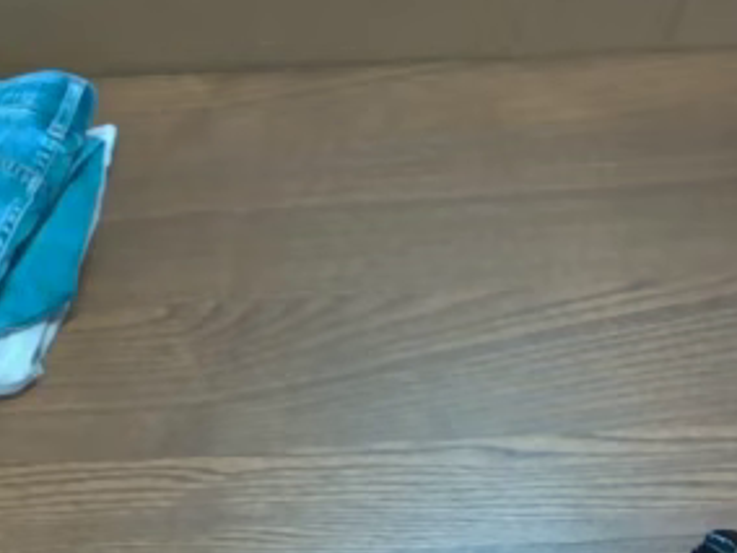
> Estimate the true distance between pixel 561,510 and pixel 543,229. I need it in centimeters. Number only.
22.8
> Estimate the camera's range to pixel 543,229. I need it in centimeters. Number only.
69.0
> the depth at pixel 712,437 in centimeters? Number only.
59.8
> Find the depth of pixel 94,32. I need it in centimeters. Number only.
72.0
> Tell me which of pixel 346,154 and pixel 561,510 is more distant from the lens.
pixel 346,154
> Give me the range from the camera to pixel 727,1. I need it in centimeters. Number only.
77.2
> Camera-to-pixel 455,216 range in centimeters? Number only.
69.2
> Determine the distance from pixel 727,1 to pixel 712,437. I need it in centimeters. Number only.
40.3
